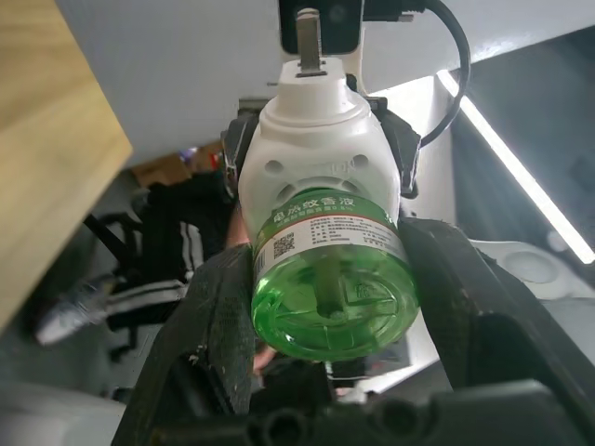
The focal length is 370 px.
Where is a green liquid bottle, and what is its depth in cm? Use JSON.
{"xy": [336, 299], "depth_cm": 8.8}
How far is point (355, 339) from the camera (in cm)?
9.6
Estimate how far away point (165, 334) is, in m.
0.069
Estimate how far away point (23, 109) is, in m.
0.362
